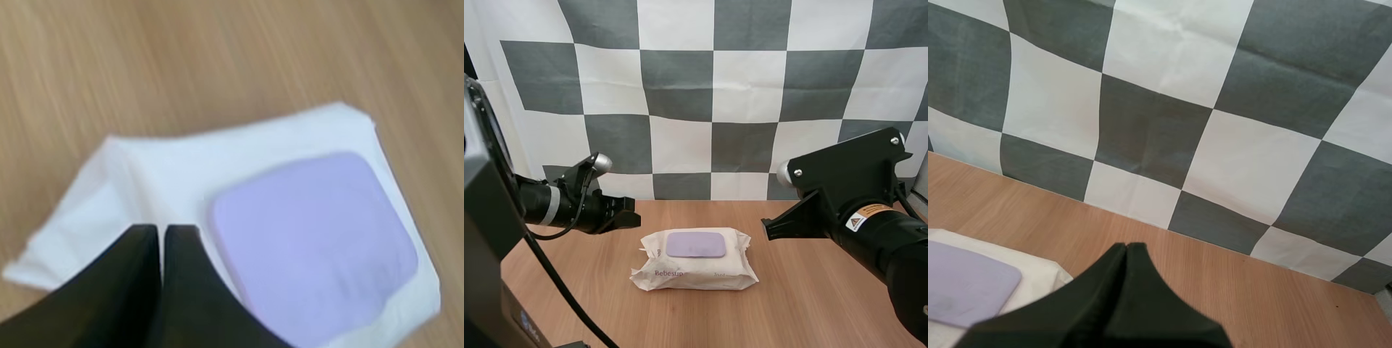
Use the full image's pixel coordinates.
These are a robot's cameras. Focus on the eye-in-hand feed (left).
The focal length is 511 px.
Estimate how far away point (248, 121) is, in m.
0.331
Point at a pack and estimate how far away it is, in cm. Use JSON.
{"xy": [140, 191], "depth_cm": 19.7}
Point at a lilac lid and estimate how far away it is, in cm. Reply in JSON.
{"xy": [315, 243], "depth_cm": 20.8}
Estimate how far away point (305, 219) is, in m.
0.211
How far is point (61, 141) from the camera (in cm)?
25.3
